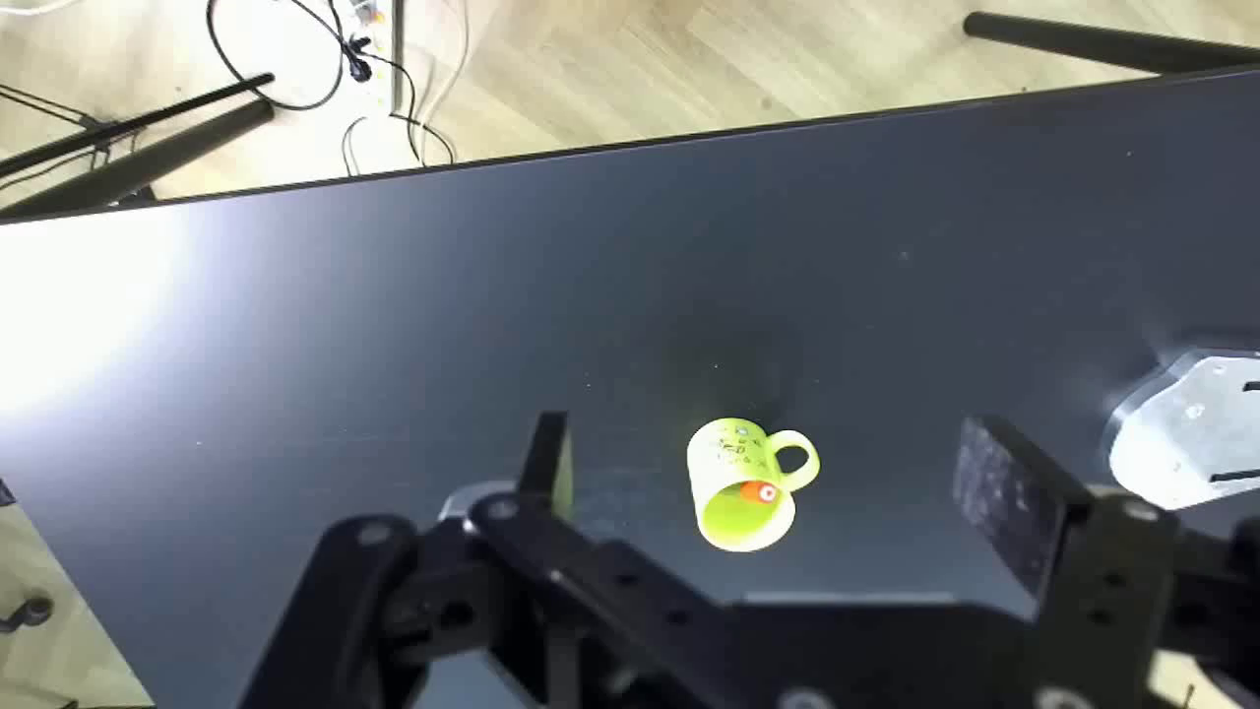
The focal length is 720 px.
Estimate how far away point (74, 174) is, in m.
1.265
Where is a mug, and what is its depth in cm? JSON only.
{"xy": [724, 458], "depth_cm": 65.4}
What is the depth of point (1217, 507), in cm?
80.0
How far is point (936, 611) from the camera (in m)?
0.094
